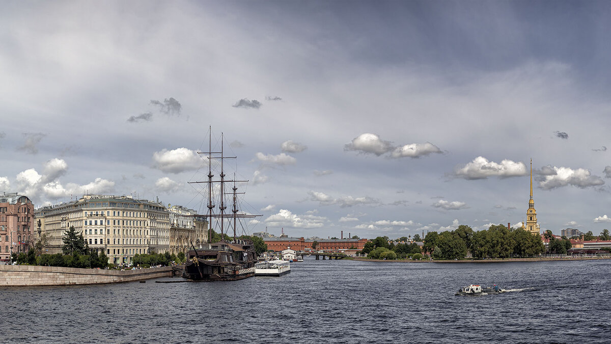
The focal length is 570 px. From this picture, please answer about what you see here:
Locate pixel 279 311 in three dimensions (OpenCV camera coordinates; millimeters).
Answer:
(-3515, 18633, 76938)

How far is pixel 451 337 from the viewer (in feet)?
188

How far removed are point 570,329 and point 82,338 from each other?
50.4m

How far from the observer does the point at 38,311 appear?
7150 centimetres

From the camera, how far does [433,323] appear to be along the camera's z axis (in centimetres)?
6550

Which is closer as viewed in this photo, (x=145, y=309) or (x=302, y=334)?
(x=302, y=334)

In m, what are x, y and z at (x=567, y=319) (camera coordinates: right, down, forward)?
(30.93, 17.40, 67.62)

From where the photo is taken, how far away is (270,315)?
73.2m

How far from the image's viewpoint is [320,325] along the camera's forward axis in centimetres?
6512

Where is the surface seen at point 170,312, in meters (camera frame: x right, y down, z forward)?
(-17.31, 18.00, 73.50)

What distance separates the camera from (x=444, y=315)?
2815 inches

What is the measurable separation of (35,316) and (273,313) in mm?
28528

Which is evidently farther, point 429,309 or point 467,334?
point 429,309

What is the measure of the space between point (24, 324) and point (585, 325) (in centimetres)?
6170

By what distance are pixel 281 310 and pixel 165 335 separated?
22378 mm

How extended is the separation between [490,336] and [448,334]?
407cm

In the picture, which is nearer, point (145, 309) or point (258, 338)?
point (258, 338)

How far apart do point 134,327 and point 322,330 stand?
67.2 feet

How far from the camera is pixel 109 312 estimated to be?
71.9 m

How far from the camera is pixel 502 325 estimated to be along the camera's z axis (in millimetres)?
63688

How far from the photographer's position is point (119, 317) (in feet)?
224
